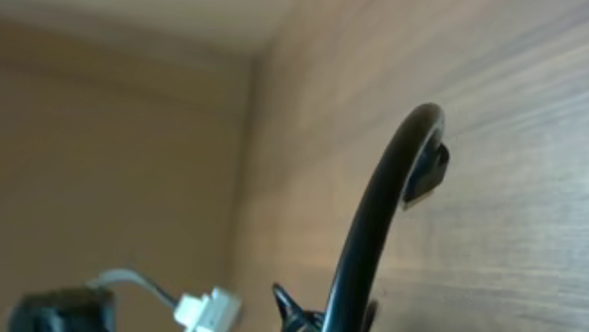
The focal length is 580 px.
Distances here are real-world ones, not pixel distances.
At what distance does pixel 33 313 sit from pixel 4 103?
688mm

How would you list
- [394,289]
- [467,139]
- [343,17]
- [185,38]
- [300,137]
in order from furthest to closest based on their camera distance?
1. [185,38]
2. [300,137]
3. [343,17]
4. [394,289]
5. [467,139]

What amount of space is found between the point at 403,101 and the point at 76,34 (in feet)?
2.297

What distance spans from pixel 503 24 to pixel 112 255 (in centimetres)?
79.4

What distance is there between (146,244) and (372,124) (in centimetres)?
58.3

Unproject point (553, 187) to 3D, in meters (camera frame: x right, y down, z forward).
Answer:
(0.149, 0.012, 0.327)

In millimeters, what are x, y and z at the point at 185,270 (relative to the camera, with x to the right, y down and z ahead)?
(-192, 187, 1035)

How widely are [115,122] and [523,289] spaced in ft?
2.756

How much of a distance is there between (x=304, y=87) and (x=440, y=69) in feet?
1.141

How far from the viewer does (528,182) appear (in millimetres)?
348

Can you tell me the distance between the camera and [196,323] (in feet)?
1.418

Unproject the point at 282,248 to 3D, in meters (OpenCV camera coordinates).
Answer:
(-0.015, 0.111, 0.770)

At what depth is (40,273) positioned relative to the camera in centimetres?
97.0

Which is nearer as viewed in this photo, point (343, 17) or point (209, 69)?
point (343, 17)

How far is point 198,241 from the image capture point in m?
1.048

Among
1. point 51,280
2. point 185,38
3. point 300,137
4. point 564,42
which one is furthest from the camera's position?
point 185,38

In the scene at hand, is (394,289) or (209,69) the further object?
(209,69)

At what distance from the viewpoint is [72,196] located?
0.999 meters

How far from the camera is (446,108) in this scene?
45.7 cm

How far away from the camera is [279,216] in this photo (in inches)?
31.63

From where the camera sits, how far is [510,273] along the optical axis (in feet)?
1.133

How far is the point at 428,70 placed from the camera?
0.498 metres
